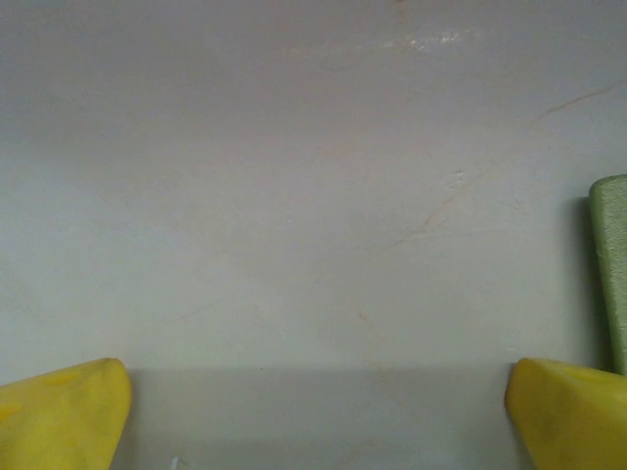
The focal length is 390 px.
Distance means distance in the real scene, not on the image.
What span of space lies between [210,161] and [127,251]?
0.104 feet

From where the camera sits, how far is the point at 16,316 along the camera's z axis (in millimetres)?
102

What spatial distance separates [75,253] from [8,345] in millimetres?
31

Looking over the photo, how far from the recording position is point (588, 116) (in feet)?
0.298

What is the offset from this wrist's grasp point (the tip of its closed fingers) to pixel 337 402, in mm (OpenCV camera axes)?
(4, 7, 2)

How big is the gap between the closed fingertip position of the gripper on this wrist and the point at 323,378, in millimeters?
2

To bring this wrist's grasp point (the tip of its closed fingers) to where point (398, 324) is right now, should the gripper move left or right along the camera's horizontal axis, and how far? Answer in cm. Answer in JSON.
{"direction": "right", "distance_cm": 1.9}

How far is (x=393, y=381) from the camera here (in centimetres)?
9.4

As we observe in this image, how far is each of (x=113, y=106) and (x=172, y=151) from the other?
2.1 centimetres

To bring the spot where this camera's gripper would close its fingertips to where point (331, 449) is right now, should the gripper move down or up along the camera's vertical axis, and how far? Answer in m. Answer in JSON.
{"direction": "down", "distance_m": 0.019}

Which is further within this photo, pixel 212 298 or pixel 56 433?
pixel 212 298

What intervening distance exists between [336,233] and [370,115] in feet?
0.100

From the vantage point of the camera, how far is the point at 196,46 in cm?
9.9

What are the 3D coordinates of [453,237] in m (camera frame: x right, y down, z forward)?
(0.034, 0.001, 0.093)

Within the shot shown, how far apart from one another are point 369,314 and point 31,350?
0.295 feet

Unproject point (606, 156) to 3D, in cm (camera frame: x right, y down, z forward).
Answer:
(7.0, -1.9, 9.0)

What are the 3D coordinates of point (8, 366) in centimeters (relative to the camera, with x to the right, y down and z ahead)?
(-8.2, 3.5, 10.2)

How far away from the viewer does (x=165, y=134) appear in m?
0.099

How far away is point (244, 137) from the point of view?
0.097m

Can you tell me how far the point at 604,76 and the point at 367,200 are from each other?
0.063 meters

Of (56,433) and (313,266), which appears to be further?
(313,266)

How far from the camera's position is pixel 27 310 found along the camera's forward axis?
0.102 metres

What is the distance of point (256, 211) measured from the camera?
9.7 cm

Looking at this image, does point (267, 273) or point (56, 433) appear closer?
point (56, 433)

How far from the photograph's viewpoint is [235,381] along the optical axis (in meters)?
0.097
